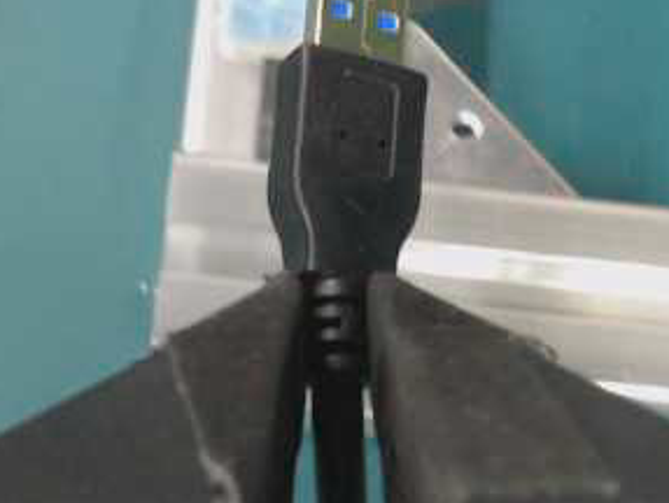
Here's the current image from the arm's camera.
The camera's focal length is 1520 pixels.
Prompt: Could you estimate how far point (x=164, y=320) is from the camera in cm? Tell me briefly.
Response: The depth is 20.8 centimetres.

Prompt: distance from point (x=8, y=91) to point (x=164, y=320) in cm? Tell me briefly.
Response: The distance is about 5.8 centimetres.

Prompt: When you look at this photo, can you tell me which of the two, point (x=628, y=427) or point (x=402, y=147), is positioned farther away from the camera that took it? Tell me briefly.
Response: Point (x=402, y=147) is further.

